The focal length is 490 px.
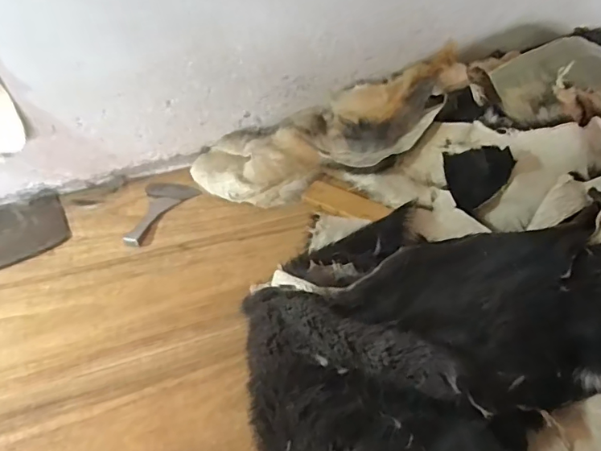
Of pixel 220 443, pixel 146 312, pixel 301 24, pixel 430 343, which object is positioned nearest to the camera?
pixel 430 343

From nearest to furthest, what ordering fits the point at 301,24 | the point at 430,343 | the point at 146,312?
the point at 430,343 < the point at 146,312 < the point at 301,24

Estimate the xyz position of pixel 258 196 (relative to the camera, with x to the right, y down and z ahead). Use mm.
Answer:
(-58, -42, 788)

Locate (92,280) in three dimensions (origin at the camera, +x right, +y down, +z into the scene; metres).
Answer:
(-0.277, 0.079, 0.734)

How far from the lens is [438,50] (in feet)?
2.724

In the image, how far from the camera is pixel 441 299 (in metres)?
0.473

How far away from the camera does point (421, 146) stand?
29.92 inches

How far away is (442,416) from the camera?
1.438 ft

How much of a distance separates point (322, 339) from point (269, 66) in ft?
1.554

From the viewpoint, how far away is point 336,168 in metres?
0.792

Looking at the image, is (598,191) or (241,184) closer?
(598,191)

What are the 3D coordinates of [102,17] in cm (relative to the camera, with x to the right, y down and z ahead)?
(-24.3, -26.2, 70.6)

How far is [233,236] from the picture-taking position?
2.504 feet

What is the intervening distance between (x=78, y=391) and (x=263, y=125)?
47.8cm

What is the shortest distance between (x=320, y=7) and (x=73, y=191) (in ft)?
1.588

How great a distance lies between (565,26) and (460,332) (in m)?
0.678

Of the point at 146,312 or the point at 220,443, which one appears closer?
the point at 220,443

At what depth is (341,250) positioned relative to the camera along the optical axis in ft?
1.938

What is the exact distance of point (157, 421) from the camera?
1.867 feet

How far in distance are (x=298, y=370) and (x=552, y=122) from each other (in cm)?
46.7

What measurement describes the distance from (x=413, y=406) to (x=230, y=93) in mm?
564

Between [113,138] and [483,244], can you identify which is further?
[113,138]

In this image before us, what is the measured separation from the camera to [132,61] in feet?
2.463
